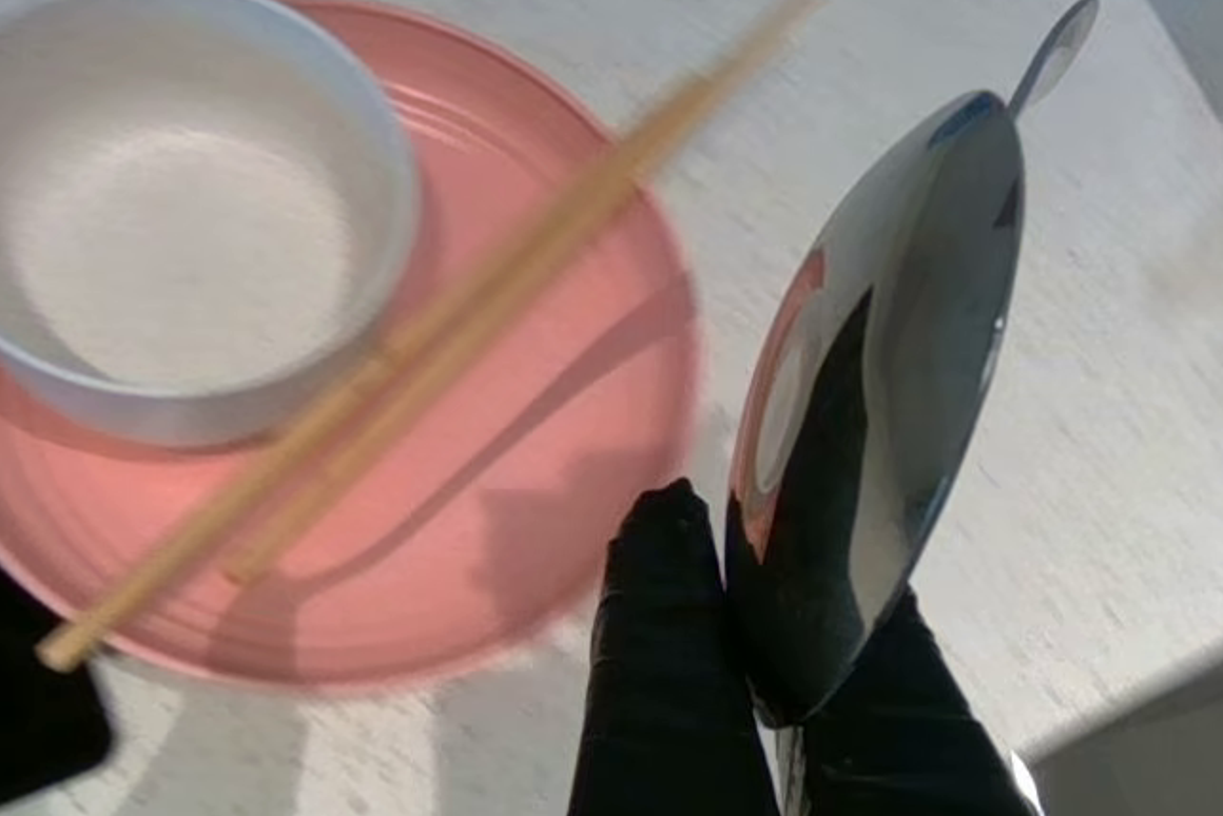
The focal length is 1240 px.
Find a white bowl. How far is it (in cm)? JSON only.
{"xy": [151, 158], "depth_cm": 34.4}
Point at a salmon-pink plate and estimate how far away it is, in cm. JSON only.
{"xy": [447, 562], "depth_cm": 33.9}
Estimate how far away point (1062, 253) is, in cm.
44.0
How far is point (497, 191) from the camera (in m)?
0.377
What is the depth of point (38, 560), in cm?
29.1
